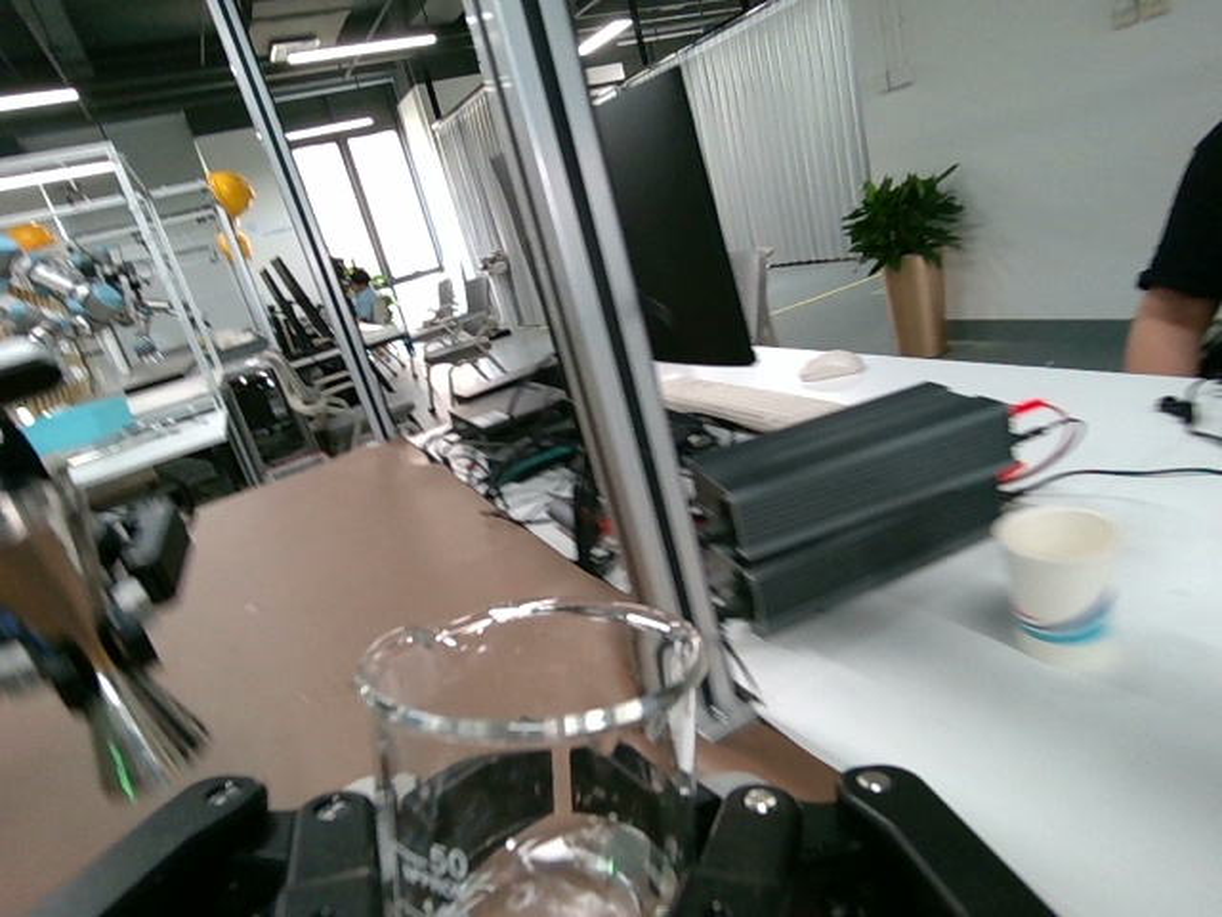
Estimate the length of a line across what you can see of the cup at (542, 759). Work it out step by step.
Physical size ≈ 4.8 cm
Opposite edges: (380, 759), (694, 759)
Size in pixels = 694 − 380 = 314 px
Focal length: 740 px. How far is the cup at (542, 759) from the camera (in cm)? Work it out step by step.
Distance from the camera = focal length × physical size / size in pixels = 740 × 4.8 / 314 = 11.3 cm
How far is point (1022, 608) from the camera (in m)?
0.477
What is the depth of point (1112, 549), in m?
0.442
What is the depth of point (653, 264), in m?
0.884
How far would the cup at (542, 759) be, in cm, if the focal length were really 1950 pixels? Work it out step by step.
Distance from the camera = focal length × physical size / size in pixels = 1950 × 4.8 / 314 = 29.8 cm
